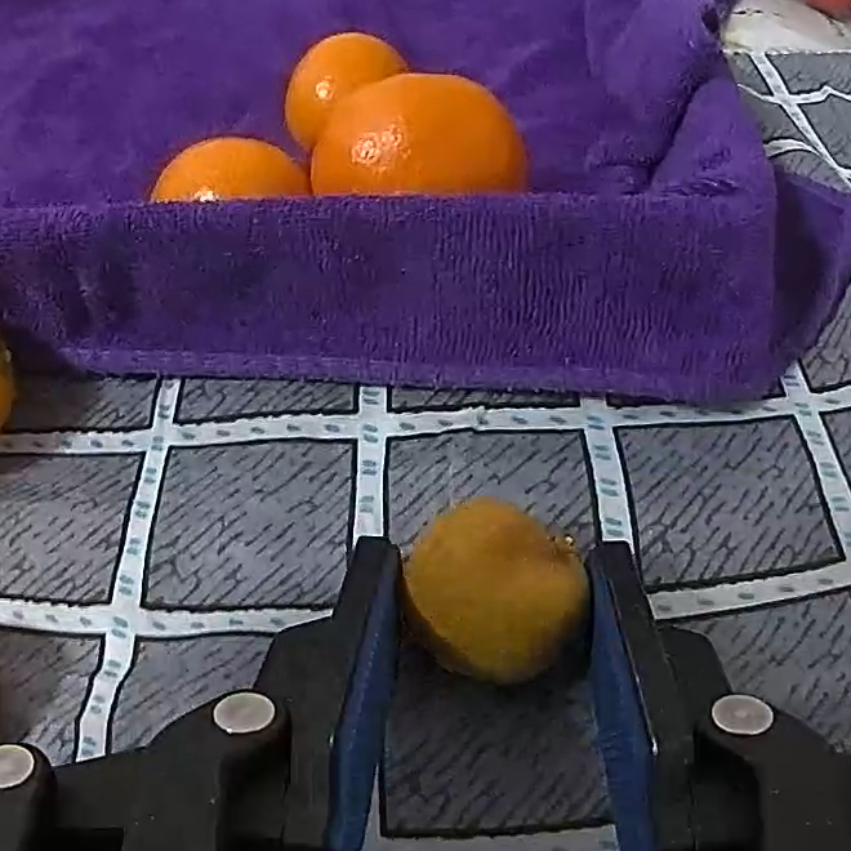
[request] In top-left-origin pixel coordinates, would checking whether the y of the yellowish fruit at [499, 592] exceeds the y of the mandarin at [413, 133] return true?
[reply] yes
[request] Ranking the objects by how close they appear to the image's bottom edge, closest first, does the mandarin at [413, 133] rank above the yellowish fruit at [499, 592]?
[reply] no
